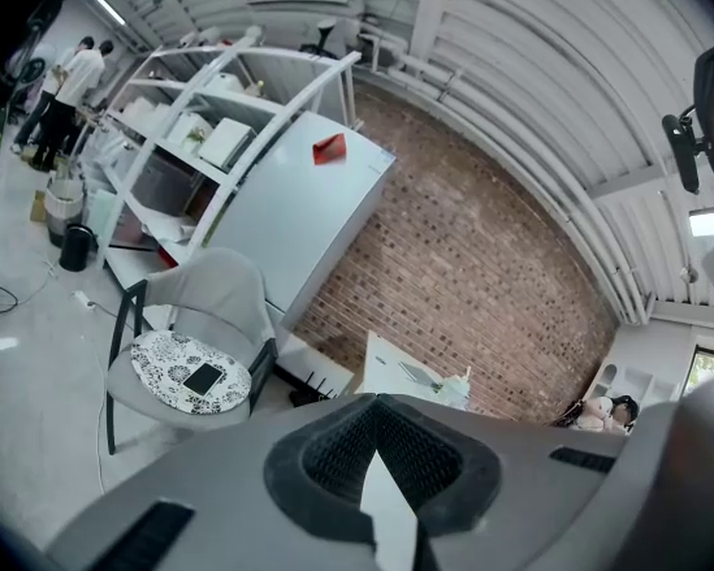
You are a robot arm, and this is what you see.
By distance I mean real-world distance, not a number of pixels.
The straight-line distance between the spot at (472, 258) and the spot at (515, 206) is 698 mm.
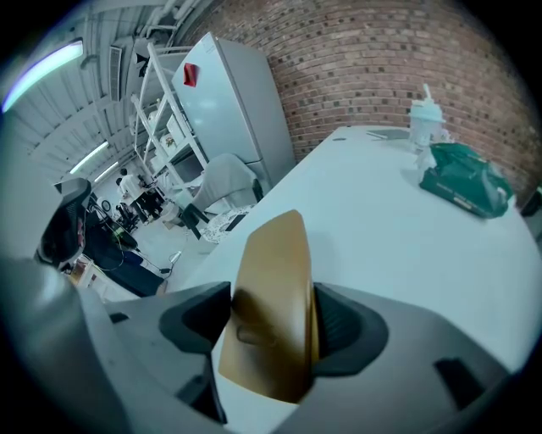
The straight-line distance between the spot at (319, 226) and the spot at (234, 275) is 126 mm.
